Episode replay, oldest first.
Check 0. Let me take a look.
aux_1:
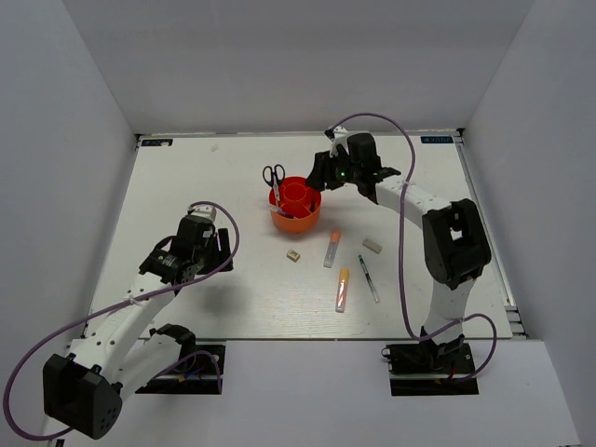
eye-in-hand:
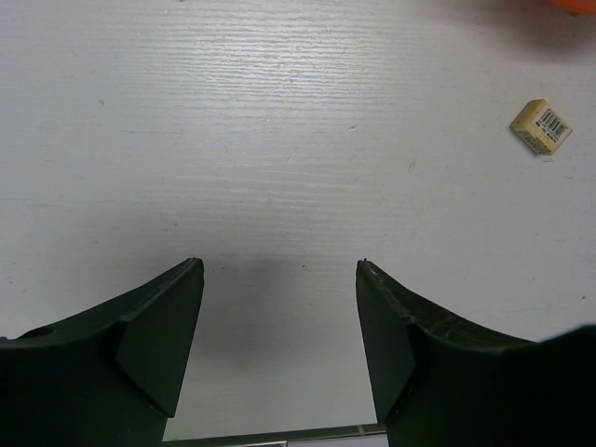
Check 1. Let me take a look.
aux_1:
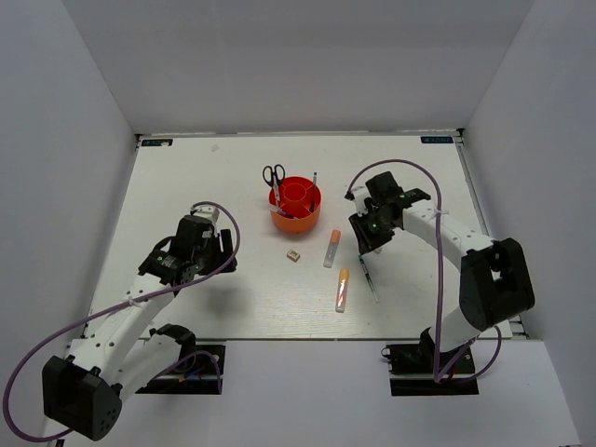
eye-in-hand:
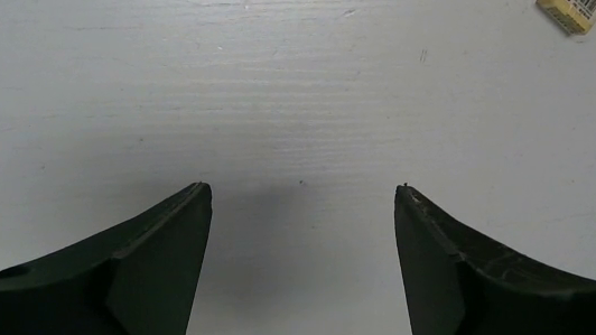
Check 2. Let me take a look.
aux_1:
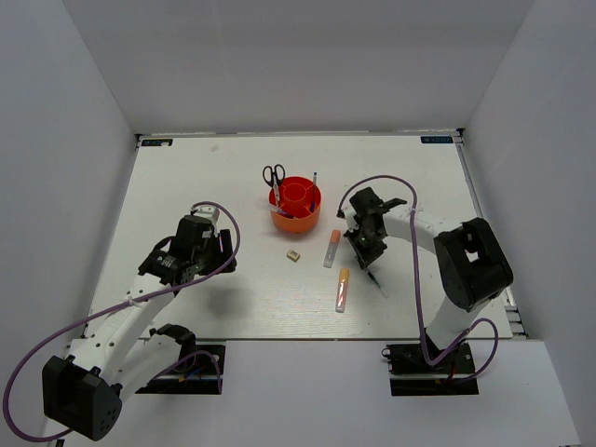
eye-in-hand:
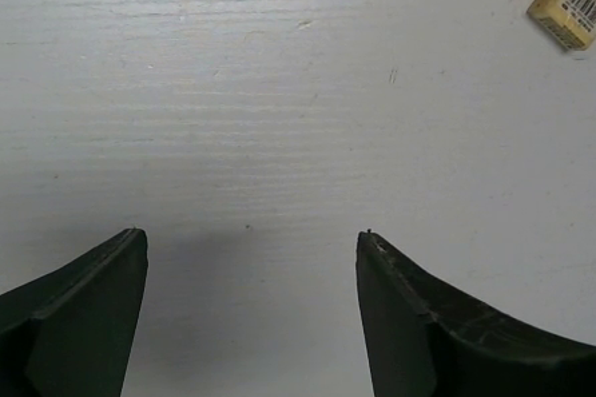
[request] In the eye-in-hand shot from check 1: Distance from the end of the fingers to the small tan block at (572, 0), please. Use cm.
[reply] 20.1 cm
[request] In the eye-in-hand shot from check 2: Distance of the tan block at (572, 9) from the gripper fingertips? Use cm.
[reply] 20.1 cm
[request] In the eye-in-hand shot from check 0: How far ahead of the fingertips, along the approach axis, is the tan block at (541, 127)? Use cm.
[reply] 12.1 cm
